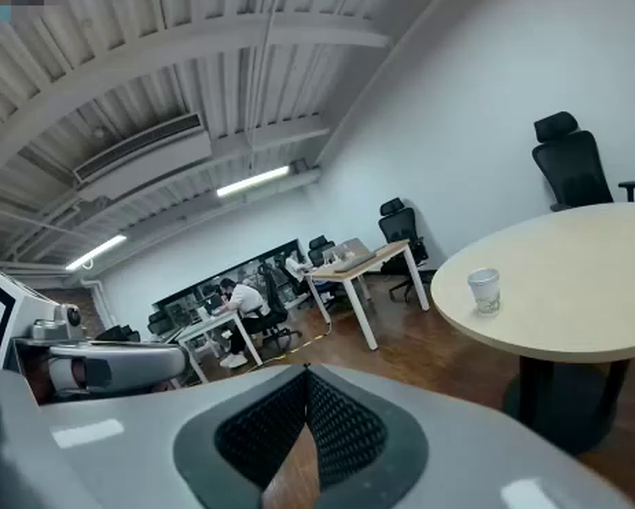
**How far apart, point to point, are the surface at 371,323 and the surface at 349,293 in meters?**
around 0.70m

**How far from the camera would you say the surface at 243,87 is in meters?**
around 1.71m

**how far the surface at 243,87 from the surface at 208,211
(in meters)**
around 2.09m

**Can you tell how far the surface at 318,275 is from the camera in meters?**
around 1.98m

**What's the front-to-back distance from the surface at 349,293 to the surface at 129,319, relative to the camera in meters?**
around 1.56m

